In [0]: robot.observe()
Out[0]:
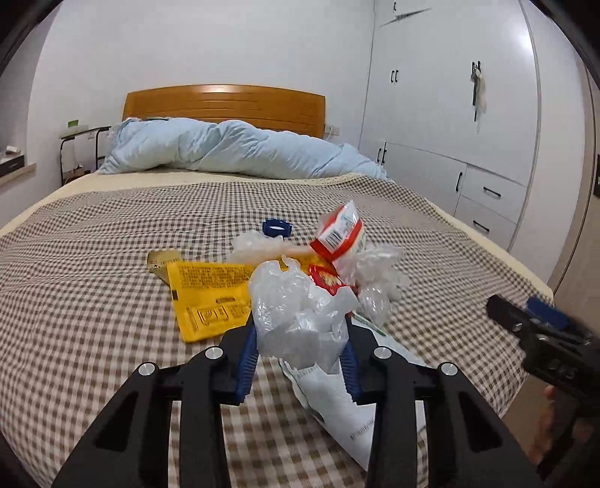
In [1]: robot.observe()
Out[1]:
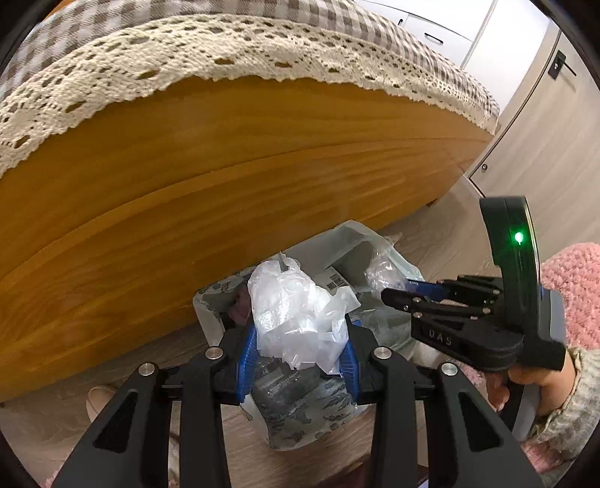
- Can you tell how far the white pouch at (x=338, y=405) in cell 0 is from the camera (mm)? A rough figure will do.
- 138 mm
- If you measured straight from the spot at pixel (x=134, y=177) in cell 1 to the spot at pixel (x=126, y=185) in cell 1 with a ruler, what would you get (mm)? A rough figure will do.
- 6 mm
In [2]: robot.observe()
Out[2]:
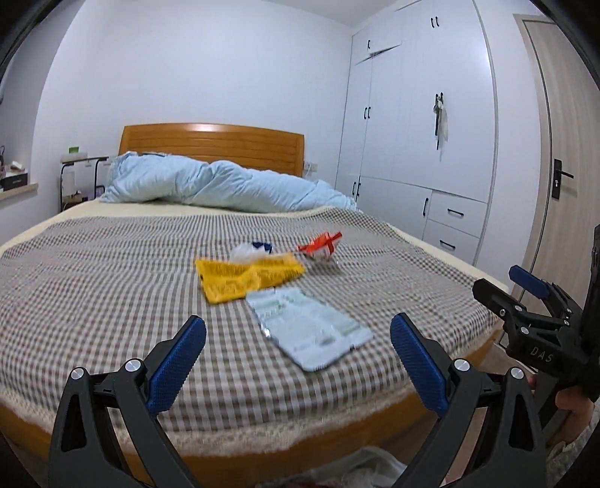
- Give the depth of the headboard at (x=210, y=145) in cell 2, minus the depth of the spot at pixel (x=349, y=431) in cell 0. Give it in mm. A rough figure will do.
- 1696 mm
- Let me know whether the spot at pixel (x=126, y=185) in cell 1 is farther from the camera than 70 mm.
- Yes
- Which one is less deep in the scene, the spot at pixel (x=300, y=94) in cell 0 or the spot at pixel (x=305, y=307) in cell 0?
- The spot at pixel (x=305, y=307) in cell 0
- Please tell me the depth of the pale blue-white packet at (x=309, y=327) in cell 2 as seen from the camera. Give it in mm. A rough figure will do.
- 283 mm
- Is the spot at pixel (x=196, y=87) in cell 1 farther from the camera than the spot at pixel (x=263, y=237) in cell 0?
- No
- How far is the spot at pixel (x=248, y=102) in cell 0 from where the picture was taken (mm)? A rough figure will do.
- 1594 mm
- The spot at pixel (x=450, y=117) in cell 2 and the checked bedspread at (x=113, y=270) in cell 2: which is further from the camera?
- The spot at pixel (x=450, y=117) in cell 2
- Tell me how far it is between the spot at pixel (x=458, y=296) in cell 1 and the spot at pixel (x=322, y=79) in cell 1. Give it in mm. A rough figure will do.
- 208 mm
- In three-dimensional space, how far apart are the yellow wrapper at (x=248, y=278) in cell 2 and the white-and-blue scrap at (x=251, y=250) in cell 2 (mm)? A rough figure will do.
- 73 mm
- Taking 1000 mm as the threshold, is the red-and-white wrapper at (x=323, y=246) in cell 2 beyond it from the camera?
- No
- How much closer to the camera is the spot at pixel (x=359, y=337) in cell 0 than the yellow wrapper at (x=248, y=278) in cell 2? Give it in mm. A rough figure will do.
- 286 mm
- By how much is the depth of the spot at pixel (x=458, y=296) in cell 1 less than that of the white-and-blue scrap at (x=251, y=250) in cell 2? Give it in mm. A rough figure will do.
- 254 mm
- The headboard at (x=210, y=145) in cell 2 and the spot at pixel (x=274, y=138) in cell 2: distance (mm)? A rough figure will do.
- 604 mm
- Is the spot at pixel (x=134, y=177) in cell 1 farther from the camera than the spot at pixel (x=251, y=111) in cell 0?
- No
